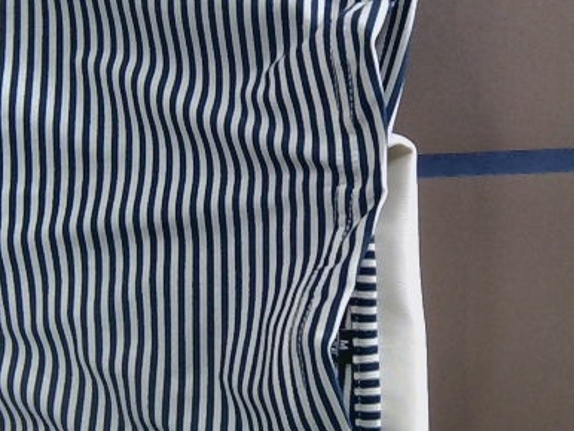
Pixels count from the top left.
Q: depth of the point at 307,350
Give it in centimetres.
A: 25.6 cm
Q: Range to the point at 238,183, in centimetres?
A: 28.9 cm
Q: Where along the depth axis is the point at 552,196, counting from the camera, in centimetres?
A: 28.2 cm
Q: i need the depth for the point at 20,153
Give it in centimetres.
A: 30.5 cm
